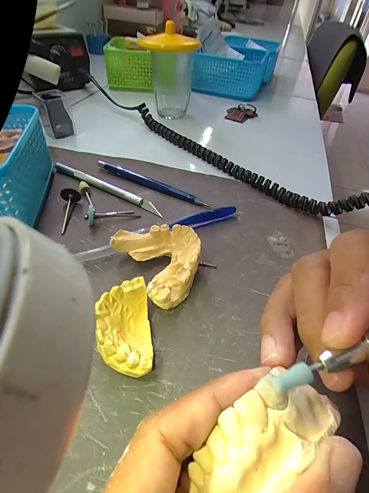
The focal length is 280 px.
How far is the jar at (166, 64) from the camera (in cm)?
42.1
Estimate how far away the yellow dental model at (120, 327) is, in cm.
16.7
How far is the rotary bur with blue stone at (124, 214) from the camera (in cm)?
25.4
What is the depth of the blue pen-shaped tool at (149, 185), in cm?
29.3
